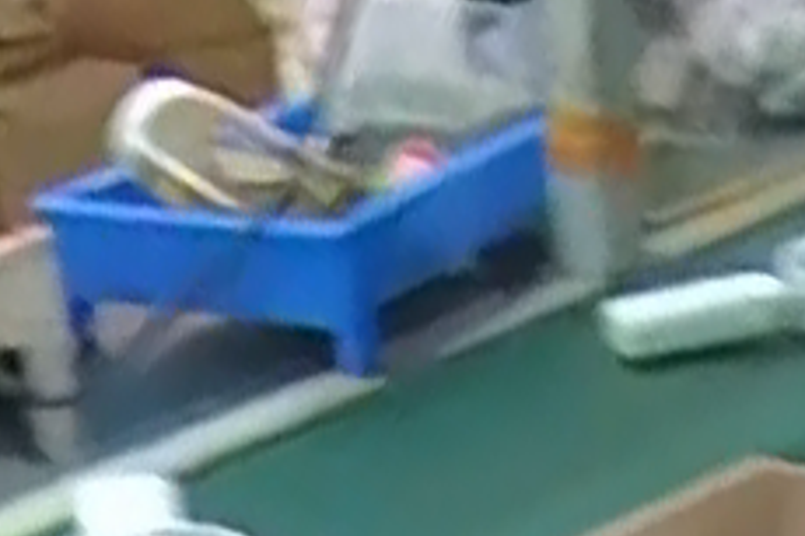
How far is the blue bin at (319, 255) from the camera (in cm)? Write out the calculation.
Opposite edges: (59, 282), (542, 222)
True size ≈ 27.8 cm
Size in pixels = √((542 − 59)² + (282 − 222)²) = 487 px
Focal length ≈ 2190 px
Depth = focal length × true size ÷ size in pixels = 2190 × 27.8 ÷ 487 = 125.0 cm
